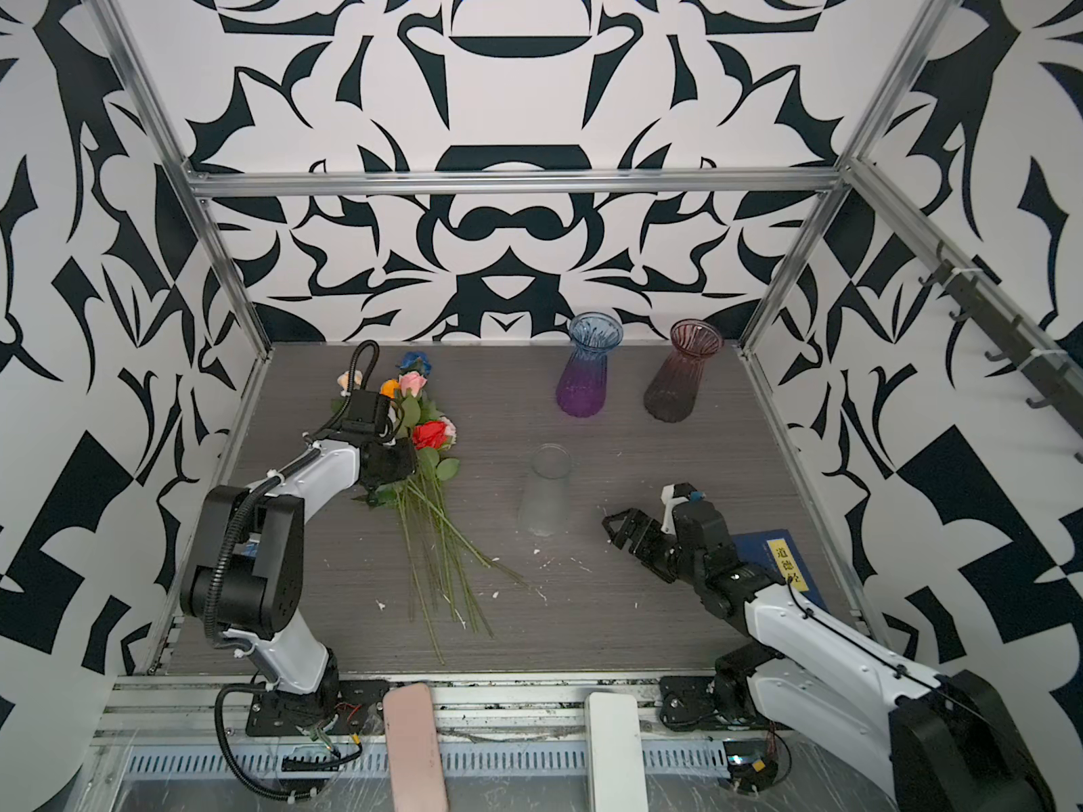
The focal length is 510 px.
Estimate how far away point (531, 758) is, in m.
0.718
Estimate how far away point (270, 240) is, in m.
1.073
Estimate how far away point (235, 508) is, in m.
0.518
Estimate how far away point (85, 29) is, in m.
0.745
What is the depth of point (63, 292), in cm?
68.4
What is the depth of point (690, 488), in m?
0.827
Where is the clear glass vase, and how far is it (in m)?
(543, 509), 0.940 m
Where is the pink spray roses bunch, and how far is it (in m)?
(452, 575), 0.883 m
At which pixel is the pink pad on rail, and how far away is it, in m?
(415, 754), 0.694 m
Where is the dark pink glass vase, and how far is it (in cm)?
(672, 394), 105.7 cm
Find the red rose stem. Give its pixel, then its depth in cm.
(430, 436), 97.0 cm
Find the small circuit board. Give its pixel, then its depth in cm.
(751, 764), 71.6 cm
